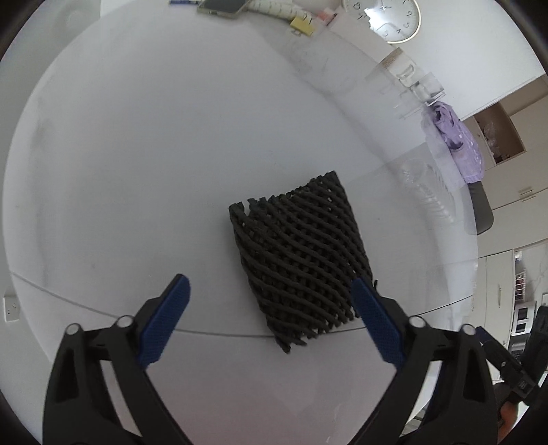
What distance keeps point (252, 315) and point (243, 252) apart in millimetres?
48

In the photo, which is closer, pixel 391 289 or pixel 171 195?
pixel 171 195

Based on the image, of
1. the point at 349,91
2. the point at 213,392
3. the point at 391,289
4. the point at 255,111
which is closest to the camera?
the point at 213,392

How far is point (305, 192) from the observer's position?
0.162 meters

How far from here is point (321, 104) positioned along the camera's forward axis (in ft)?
0.779

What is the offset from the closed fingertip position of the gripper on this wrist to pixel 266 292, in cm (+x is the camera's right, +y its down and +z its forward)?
(-0.2, 1.2, 0.7)

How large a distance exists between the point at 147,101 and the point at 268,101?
12.3 cm

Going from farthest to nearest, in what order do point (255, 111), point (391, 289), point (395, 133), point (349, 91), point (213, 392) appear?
1. point (395, 133)
2. point (349, 91)
3. point (391, 289)
4. point (255, 111)
5. point (213, 392)

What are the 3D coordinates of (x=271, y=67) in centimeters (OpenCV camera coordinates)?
(0.2, -20.2, 22.0)

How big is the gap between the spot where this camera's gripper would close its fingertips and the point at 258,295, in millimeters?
18

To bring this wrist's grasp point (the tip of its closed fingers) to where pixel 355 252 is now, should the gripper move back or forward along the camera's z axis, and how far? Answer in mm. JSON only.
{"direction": "forward", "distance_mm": 36}

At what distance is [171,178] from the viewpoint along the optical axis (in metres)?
0.142

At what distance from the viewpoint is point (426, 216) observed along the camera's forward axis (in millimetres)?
293

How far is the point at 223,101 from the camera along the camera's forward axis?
0.580 ft

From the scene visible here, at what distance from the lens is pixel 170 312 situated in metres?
0.084

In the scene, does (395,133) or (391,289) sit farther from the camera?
(395,133)

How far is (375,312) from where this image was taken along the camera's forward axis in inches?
3.20

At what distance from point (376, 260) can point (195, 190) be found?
0.194 m

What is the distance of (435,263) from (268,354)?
0.324 metres

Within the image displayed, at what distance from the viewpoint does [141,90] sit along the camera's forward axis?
0.144 m

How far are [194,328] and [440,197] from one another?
0.344m

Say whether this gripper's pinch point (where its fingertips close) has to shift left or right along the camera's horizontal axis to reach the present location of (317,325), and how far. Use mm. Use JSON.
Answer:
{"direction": "right", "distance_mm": 36}

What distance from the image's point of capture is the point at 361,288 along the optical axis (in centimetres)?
9.9

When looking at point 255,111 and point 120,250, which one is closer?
point 120,250

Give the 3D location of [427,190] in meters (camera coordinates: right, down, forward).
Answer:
(0.228, -0.048, 0.240)

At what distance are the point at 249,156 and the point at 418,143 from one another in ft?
1.393

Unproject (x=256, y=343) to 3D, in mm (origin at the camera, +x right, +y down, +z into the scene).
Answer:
(-10, 89, 139)
